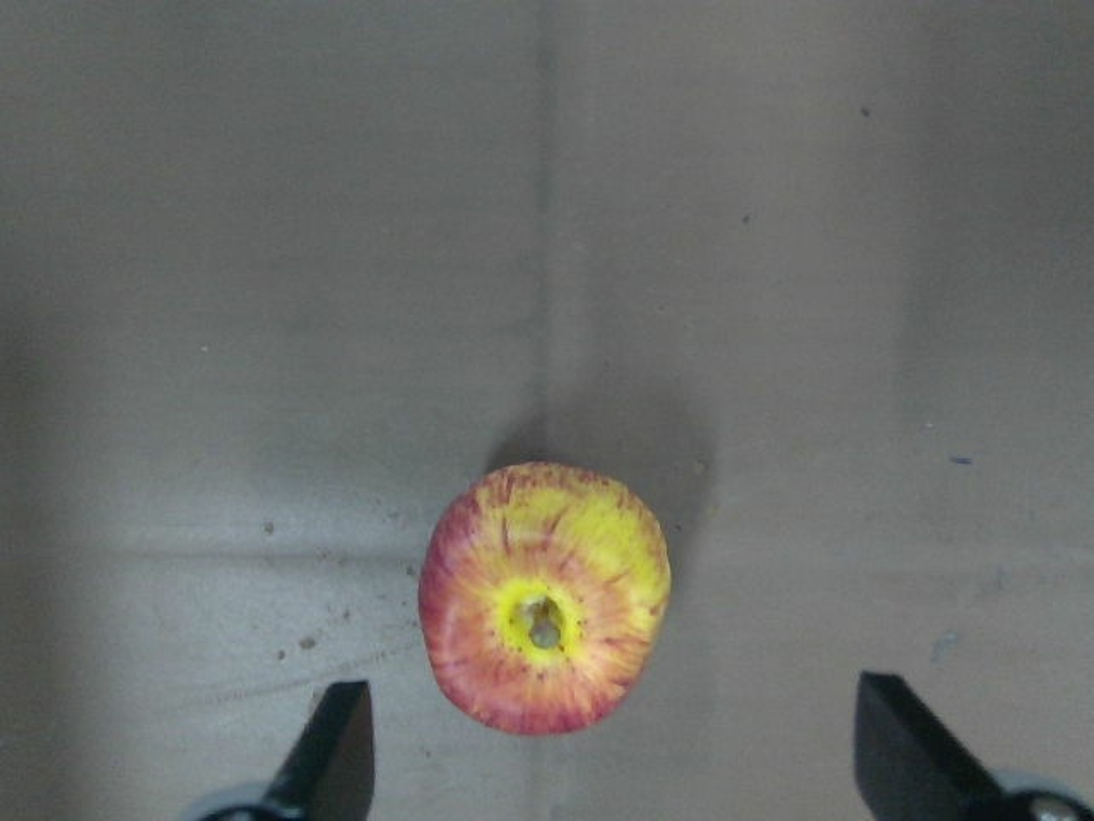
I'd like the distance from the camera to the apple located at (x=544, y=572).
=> I'd estimate 191 mm.
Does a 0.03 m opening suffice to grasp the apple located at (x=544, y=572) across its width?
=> No.
